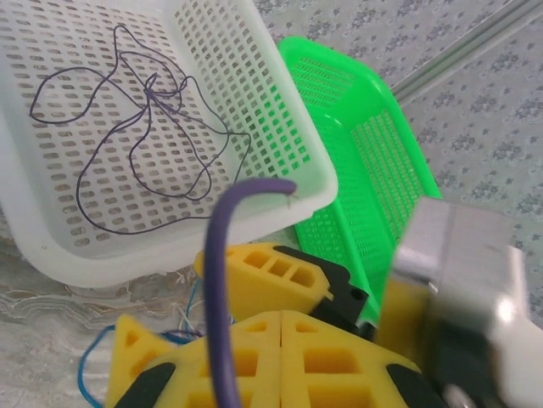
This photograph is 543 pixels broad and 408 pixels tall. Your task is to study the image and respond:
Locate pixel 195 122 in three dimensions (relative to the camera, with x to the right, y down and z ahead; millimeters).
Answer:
(-91, -93, 378)

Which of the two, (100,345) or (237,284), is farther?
(100,345)

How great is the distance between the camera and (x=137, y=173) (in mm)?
310

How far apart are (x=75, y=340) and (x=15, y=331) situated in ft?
0.119

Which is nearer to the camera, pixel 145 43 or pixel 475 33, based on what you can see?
pixel 145 43

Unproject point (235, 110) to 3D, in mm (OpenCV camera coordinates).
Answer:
(-45, -106, 376)

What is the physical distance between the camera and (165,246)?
0.196 meters

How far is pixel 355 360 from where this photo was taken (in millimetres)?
65

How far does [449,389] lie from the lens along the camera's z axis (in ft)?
0.214

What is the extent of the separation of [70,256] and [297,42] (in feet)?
1.191

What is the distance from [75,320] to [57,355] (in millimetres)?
25

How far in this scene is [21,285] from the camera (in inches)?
9.04

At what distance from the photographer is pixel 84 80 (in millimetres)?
312

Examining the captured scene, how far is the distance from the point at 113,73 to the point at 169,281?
217 millimetres

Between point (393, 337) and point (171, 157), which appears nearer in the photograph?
point (393, 337)

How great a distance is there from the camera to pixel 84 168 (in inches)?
10.94

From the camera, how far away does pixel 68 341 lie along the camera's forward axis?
0.234 m
